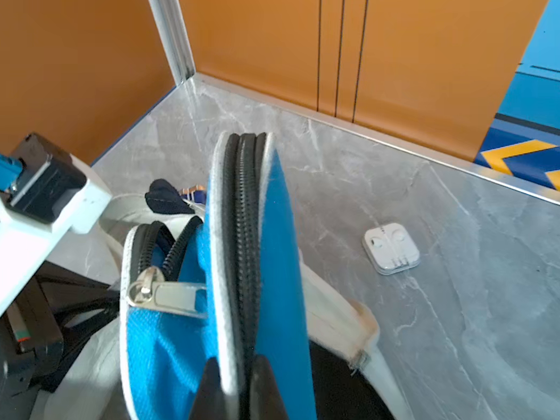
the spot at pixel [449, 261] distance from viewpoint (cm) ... 51.0
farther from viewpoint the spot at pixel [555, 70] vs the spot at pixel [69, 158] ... spot at pixel [555, 70]
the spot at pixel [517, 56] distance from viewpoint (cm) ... 48.2
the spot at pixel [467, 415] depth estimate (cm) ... 41.7
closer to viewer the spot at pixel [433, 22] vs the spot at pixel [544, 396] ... spot at pixel [544, 396]
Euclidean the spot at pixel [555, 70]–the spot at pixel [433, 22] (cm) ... 15.4
